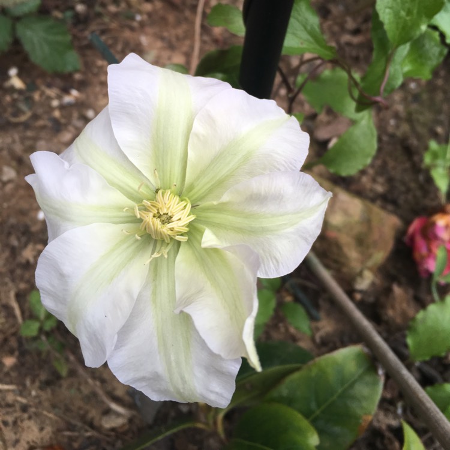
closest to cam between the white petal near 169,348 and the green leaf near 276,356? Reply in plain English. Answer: Comparing the white petal near 169,348 with the green leaf near 276,356, the nearer to the camera is the white petal.
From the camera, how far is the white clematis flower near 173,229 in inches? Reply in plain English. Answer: The white clematis flower near 173,229 is at a depth of 10.7 in.
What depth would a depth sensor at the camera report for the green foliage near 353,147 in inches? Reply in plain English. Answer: From the lens, the green foliage near 353,147 is about 15.1 in away.
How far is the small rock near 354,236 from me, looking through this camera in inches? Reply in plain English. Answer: The range from the camera to the small rock near 354,236 is 18.7 in.
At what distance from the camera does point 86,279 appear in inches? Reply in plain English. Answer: The distance between the lens and point 86,279 is 10.2 in.
